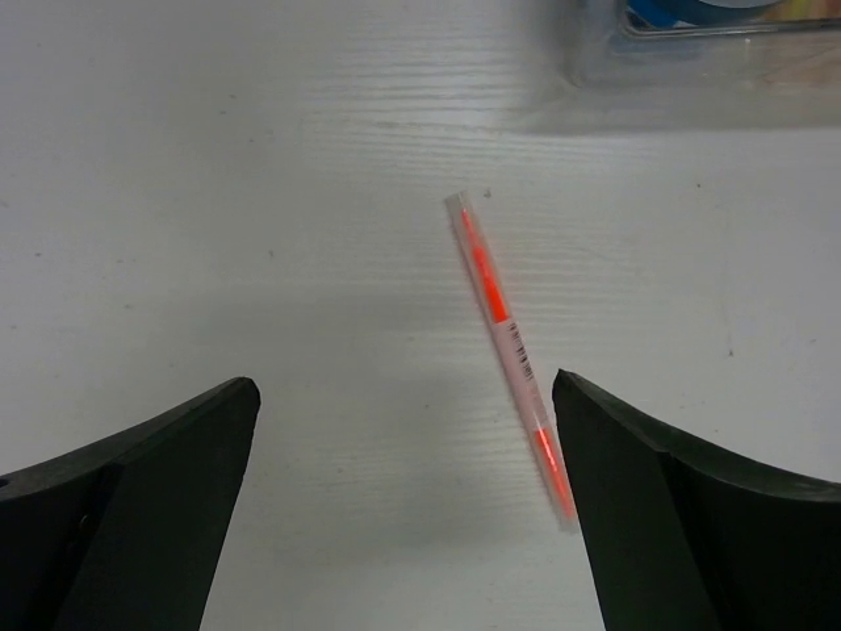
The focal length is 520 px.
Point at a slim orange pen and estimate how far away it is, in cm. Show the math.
Pixel: (468, 233)
Endpoints: (456, 195), (571, 520)
Apparent size = sqrt((571 - 456)**2 + (520 - 195)**2) = 345 px
Physical size ~ 14.9 cm
Depth = focal length * physical size / apparent size = 520 * 14.9 / 345 = 22.5 cm
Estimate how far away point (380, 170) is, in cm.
20.0
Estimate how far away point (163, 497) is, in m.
0.10
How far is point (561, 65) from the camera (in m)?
0.20
